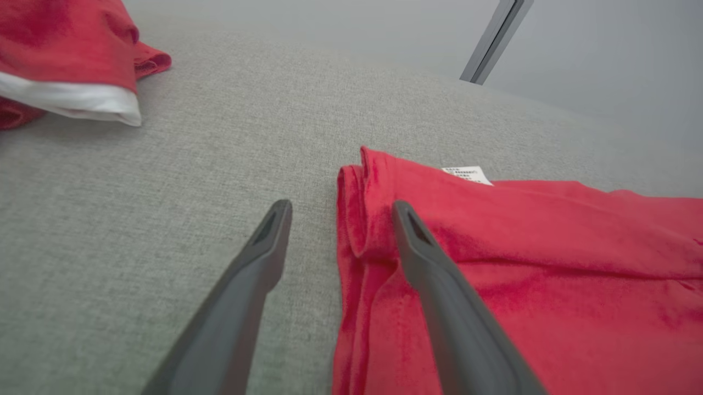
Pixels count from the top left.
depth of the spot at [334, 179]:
16.1 cm.
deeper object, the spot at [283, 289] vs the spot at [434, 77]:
The spot at [434, 77].
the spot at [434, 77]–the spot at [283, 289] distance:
27.7 cm.
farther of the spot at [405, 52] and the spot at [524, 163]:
The spot at [405, 52].
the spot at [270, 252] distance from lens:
8.1 cm.
